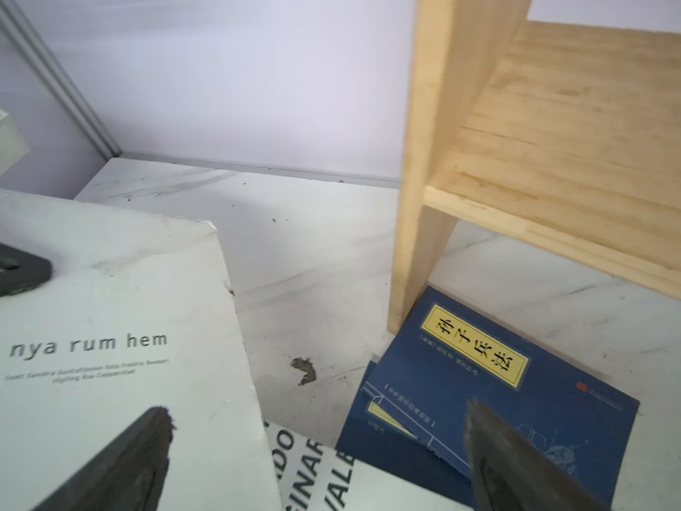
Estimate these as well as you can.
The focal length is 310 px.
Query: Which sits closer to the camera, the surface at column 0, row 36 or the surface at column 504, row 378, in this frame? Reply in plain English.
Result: Comparing the surface at column 0, row 36 with the surface at column 504, row 378, the nearer to the camera is the surface at column 504, row 378.
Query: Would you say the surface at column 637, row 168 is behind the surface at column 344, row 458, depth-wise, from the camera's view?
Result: No
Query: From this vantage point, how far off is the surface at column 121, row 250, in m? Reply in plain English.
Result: The depth of the surface at column 121, row 250 is 0.219 m.
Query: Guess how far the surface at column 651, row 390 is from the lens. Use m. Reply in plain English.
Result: The surface at column 651, row 390 is at a depth of 0.312 m.
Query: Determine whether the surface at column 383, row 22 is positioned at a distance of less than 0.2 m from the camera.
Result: No
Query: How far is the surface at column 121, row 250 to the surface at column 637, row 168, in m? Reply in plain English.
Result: Measured point to point, the surface at column 121, row 250 and the surface at column 637, row 168 are 0.322 m apart.
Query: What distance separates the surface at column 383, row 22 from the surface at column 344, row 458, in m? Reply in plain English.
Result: The Euclidean distance from the surface at column 383, row 22 to the surface at column 344, row 458 measures 0.402 m.
